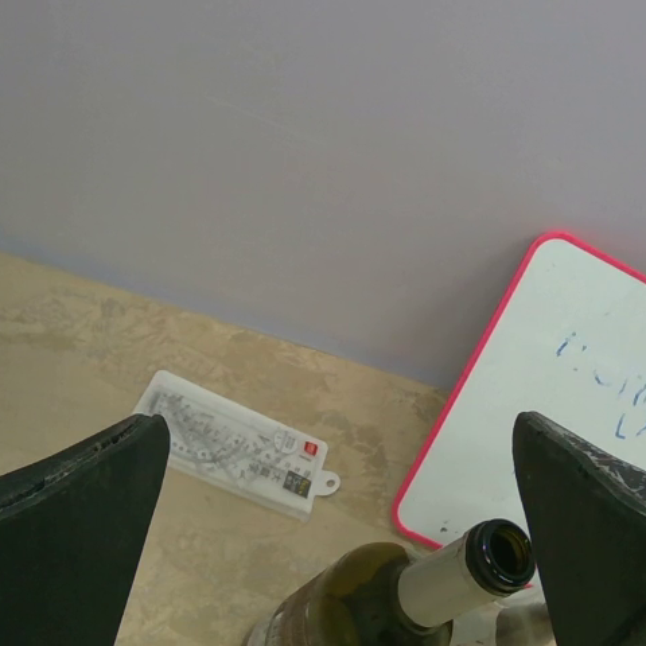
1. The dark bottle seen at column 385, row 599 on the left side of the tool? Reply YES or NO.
NO
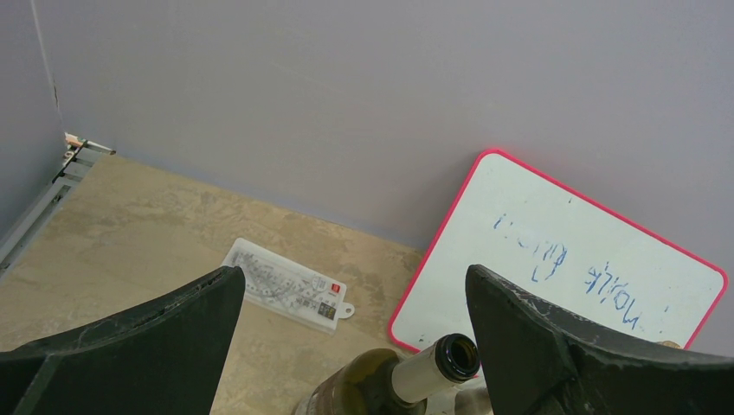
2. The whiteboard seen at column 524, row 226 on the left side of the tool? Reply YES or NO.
NO
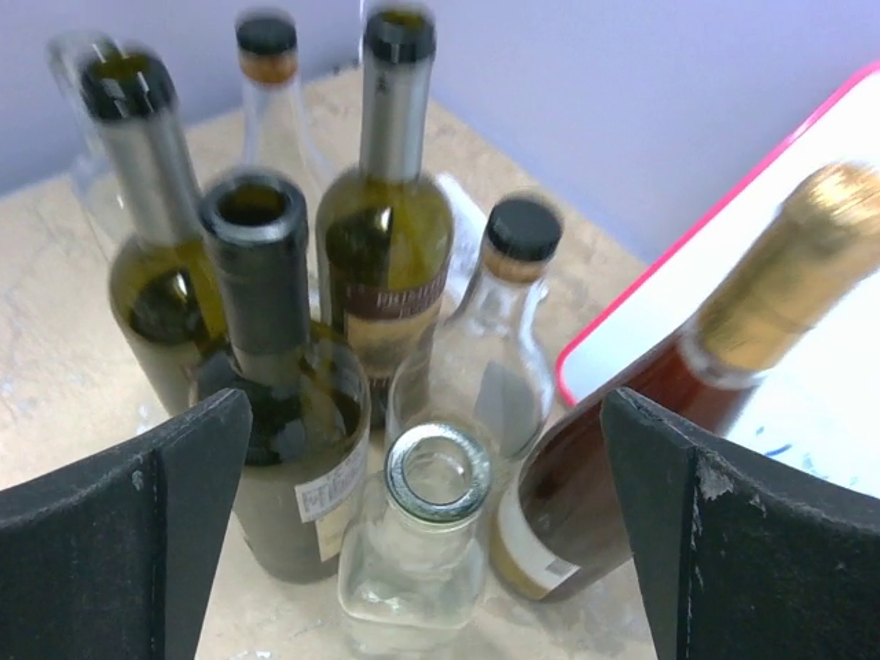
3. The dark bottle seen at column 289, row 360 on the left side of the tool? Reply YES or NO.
YES
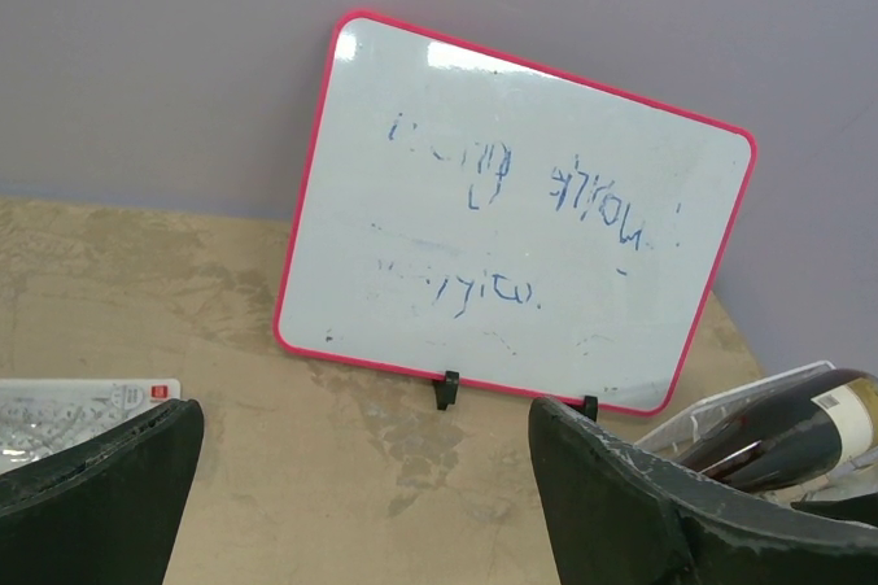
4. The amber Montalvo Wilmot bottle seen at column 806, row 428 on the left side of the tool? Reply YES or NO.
NO
